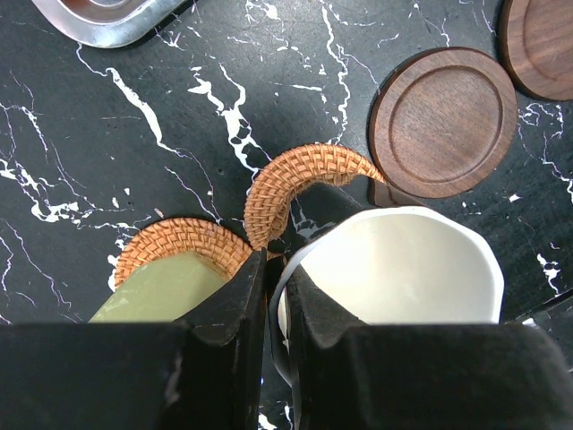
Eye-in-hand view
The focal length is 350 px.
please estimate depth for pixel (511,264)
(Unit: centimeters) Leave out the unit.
25.6
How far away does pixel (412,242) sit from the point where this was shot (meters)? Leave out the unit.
0.146
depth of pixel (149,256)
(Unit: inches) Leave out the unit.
9.3
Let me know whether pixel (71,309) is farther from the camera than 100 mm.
Yes.
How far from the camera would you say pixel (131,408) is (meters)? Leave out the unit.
0.029
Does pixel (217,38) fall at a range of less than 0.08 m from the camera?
No.
